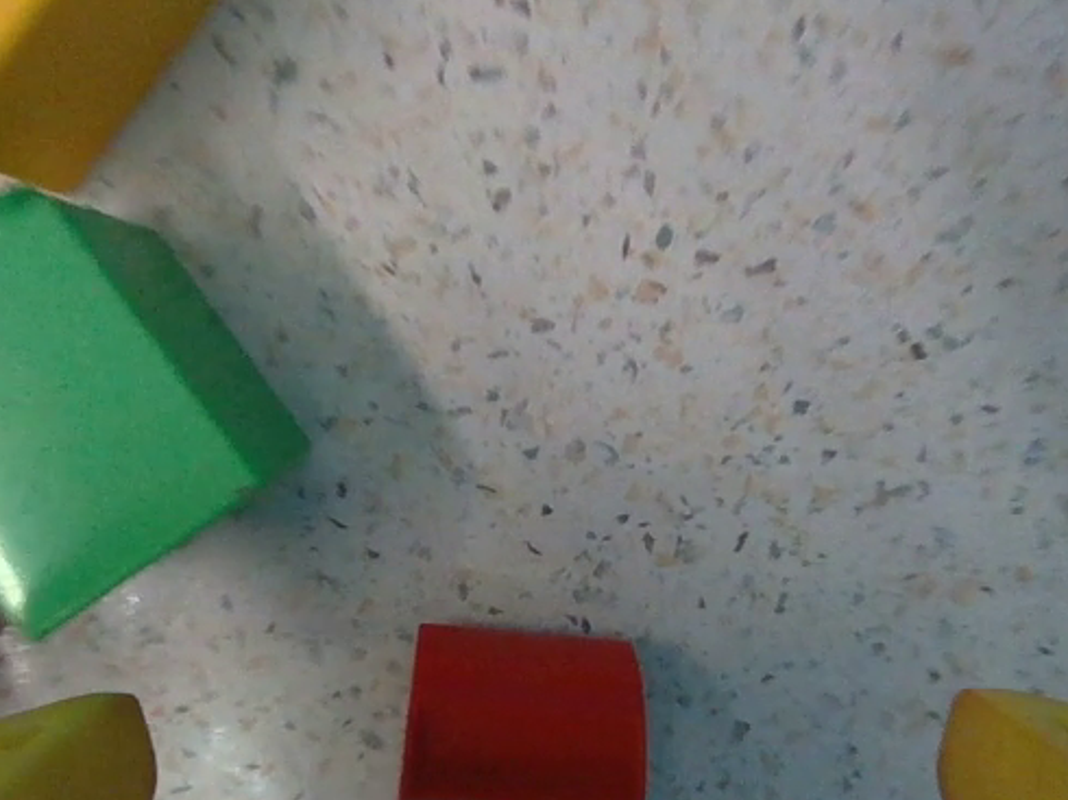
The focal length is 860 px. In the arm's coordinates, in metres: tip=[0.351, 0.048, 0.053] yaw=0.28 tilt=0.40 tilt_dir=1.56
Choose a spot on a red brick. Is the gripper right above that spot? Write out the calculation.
Red brick: at (524, 781)
Spot straight below the gripper: (520, 657)
Error right in the image ≈ -0.001 m
Error up in the image ≈ -0.013 m
Image right, in the arm's axes = (cos(yaw), sin(yaw)) = (cos(0.28), sin(0.28)) = (0.961, 0.276)
Image up, in the arm's axes = (-sin(yaw), cos(yaw)) = (-0.276, 0.961)
Move = error right × image right + error up × image up = -0.001 × (0.961, 0.276) + (-0.013) × (-0.276, 0.961) = (0.003, -0.013) m
Goal = tip + move = (0.351, 0.048) + (0.003, -0.013) = (0.354, 0.035) m
Distance to move = √(0.003² + (-0.013)²) = 0.013 m
Lined up (within 0.02 m)? 0.013 < 0.02, so yes
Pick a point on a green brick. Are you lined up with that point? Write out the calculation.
Green brick: at (51, 400)
Spot straight below the gripper: (520, 657)
Error right in the image ≈ -0.053 m
Error up in the image ≈ 0.037 m
Image right, in the arm's axes = (cos(yaw), sin(yaw)) = (cos(0.28), sin(0.28)) = (0.961, 0.276)
Image up, in the arm's axes = (-sin(yaw), cos(yaw)) = (-0.276, 0.961)
Move = error right × image right + error up × image up = -0.053 × (0.961, 0.276) + 0.037 × (-0.276, 0.961) = (-0.061, 0.021) m
Goal = tip + move = (0.351, 0.048) + (-0.061, 0.021) = (0.290, 0.069) m
Distance to move = √((-0.061)² + 0.021²) = 0.065 m
Lined up (within 0.02 m)? 0.065 ≥ 0.02, so no
